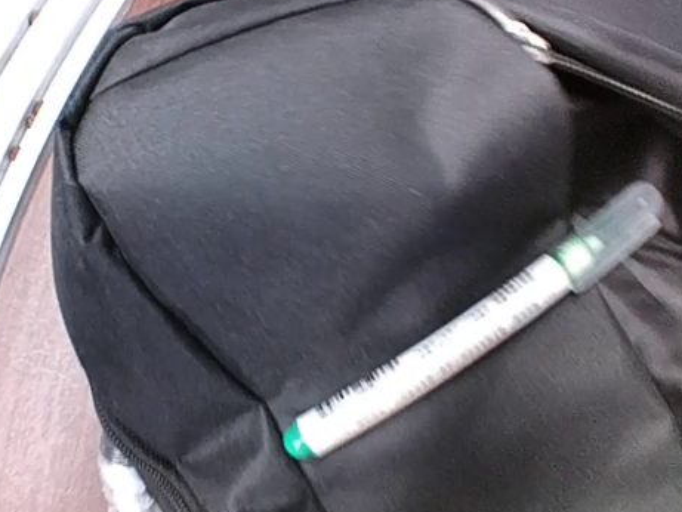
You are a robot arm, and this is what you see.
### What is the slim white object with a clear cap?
a marker pen

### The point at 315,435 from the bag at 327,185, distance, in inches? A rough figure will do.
3 inches

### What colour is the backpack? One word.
Black

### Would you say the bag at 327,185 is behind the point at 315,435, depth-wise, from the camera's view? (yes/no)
No

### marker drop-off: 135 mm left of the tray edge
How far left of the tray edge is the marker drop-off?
135 mm

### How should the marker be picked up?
grip it around the middle of its barrel

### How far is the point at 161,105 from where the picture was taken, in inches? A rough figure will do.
4 inches

